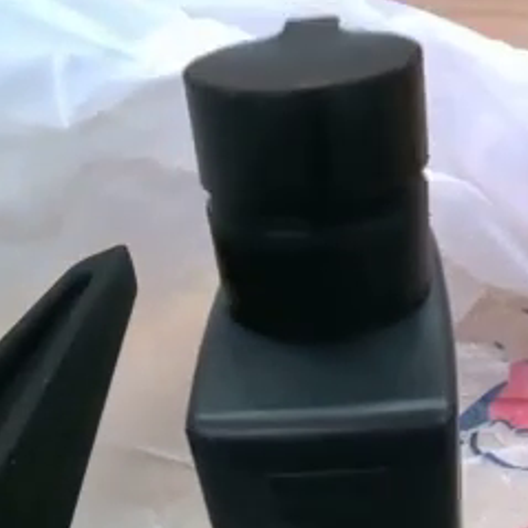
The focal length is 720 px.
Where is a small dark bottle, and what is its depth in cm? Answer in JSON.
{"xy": [323, 442], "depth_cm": 8.6}
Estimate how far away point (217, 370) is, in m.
0.094
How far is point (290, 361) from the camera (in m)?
0.094
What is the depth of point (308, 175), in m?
0.084
